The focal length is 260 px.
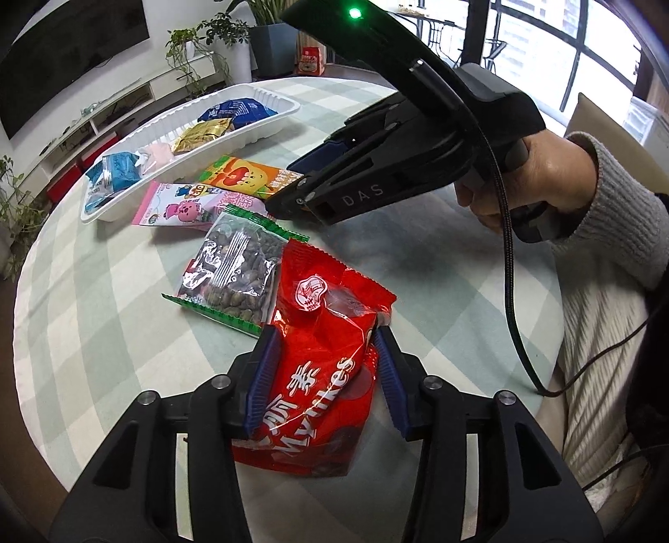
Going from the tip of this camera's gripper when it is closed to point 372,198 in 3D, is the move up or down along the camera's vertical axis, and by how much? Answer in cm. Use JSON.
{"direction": "up", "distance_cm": 6.5}

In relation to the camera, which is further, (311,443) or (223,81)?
(223,81)

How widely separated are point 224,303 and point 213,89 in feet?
7.850

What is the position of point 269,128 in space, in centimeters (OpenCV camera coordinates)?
(-6.8, -16.1, 26.8)

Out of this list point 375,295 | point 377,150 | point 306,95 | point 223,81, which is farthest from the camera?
point 223,81

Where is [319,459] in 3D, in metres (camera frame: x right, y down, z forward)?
(-0.003, 0.084, 0.089)

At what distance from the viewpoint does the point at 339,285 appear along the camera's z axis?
129 mm

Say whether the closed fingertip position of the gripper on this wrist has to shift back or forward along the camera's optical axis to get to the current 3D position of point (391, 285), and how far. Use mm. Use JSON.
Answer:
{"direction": "forward", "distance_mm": 34}

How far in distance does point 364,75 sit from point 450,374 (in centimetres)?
271.3

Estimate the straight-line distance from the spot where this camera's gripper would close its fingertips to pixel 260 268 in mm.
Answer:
59

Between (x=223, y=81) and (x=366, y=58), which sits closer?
(x=366, y=58)

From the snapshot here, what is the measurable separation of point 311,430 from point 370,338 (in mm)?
50

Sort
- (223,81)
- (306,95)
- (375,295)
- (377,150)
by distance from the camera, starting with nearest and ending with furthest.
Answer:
(377,150)
(375,295)
(306,95)
(223,81)

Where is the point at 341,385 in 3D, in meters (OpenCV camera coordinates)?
(0.006, 0.048, 0.095)

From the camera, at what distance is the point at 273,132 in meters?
0.281

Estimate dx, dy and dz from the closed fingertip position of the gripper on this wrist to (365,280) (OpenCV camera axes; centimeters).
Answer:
(2.0, -2.7, 0.2)

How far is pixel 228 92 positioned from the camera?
0.350m

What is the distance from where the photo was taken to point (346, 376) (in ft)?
0.320

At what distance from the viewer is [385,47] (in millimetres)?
70

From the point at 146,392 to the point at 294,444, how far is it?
0.060m

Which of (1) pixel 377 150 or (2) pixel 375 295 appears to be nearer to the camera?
(1) pixel 377 150

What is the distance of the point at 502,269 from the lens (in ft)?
0.551

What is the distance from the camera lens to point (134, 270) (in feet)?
0.587

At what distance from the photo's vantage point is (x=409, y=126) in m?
0.103

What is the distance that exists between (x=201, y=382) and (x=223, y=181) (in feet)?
0.520

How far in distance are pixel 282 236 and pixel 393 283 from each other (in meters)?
0.080

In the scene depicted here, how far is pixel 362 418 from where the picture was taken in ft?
0.315
